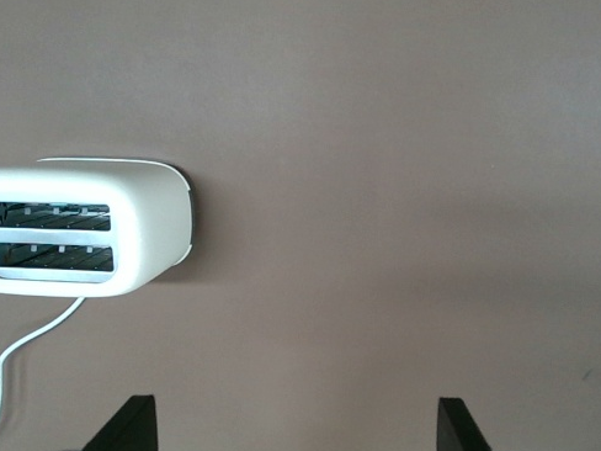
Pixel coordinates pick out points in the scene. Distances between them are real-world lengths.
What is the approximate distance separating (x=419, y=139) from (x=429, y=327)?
0.811 feet

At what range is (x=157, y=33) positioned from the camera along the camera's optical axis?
0.599 meters

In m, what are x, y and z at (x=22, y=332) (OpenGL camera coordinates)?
(-0.396, -0.153, -0.694)

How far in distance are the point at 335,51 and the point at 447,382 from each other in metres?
0.460

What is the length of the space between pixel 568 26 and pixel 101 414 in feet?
2.656

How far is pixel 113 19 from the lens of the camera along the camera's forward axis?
0.602 metres

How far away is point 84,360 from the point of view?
0.693 meters

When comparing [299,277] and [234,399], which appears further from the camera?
[234,399]

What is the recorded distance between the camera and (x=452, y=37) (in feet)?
1.844

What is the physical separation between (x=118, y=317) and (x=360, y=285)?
340 mm

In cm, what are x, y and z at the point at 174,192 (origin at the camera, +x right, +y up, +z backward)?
(-14.7, 3.8, -57.1)

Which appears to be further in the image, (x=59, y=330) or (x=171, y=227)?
(x=59, y=330)

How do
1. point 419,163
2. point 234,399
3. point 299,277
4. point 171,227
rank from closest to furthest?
point 171,227 < point 419,163 < point 299,277 < point 234,399

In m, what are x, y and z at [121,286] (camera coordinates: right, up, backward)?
(-0.181, -0.062, -0.491)

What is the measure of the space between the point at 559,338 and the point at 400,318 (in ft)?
0.704

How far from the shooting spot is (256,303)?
64.9 centimetres

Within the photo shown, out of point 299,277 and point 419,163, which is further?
point 299,277

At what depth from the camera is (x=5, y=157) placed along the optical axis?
0.649 m

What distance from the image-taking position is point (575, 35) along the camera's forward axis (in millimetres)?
547

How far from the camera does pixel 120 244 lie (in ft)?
1.573

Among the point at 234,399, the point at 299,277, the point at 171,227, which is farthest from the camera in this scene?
the point at 234,399

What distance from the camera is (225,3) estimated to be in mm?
584

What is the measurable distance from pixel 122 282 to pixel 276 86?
29.3 centimetres
